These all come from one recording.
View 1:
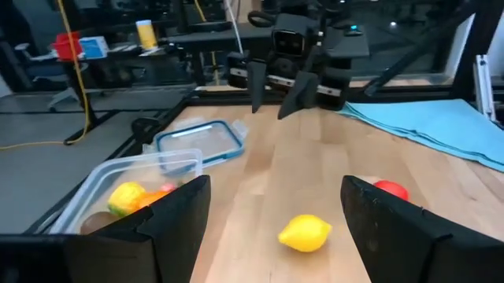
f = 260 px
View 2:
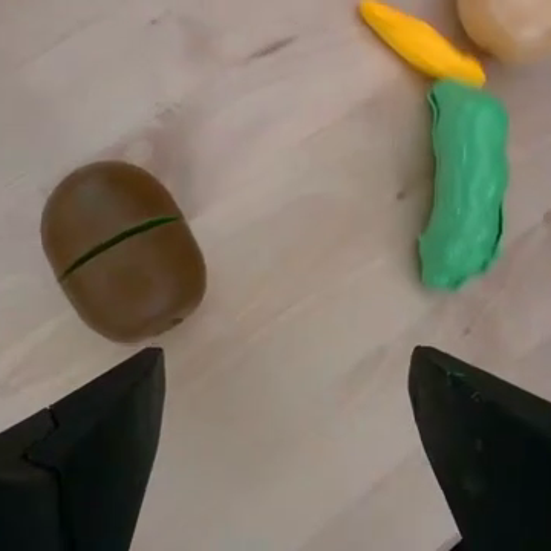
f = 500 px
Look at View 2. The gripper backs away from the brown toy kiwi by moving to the right.
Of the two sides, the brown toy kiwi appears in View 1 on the left.
